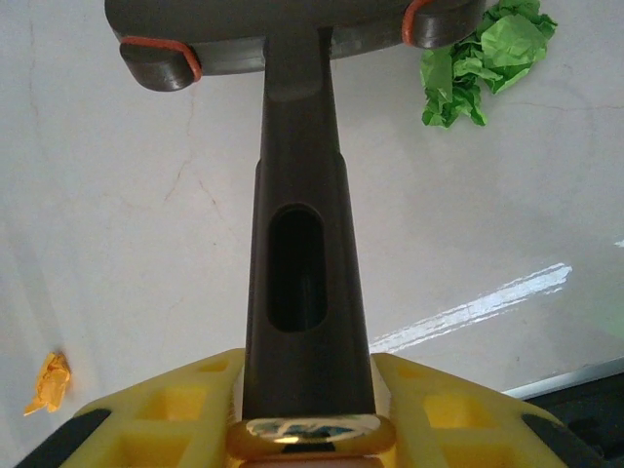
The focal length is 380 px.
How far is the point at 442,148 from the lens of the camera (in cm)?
20.9

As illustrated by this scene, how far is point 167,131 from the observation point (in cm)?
27.5

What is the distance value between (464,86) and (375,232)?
0.302ft

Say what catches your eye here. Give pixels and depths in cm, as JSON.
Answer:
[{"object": "table", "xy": [487, 307], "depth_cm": 21.7}]

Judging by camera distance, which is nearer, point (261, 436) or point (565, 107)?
point (261, 436)

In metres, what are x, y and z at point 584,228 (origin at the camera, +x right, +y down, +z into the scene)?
(0.138, -0.003, 0.191)

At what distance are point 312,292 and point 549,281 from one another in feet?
0.589

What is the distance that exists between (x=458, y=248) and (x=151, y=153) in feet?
0.735

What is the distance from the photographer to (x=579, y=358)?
0.671 ft

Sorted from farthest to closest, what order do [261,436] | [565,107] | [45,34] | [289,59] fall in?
[45,34]
[565,107]
[289,59]
[261,436]

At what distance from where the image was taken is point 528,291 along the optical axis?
20.7cm

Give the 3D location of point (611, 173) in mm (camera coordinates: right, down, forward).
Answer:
(145, -29, 182)

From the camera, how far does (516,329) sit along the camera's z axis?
21.3 centimetres

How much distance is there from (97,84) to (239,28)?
0.228m

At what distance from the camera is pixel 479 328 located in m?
0.221

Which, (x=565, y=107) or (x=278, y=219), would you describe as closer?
(x=278, y=219)

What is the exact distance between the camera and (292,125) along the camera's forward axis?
0.312 feet

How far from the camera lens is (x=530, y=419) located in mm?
66
